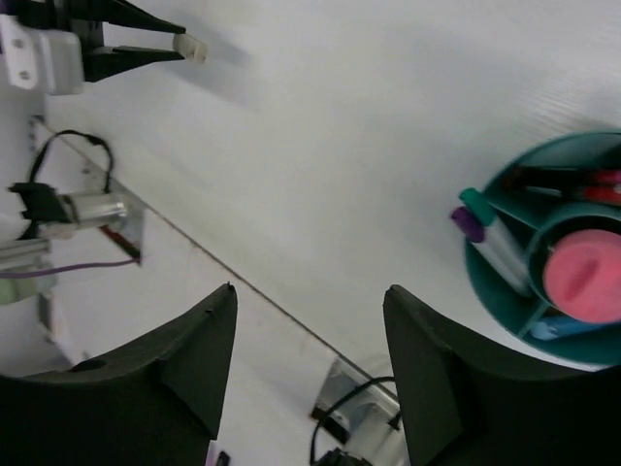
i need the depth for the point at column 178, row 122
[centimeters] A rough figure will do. Approx. 56 centimeters
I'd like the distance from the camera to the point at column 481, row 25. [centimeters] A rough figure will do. Approx. 32 centimeters
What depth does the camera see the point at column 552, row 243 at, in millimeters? Approx. 221 millimeters
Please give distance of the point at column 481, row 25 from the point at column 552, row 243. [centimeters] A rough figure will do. Approx. 20 centimeters
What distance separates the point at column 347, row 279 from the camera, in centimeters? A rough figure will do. Approx. 45 centimeters
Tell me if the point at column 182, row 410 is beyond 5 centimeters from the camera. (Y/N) Y
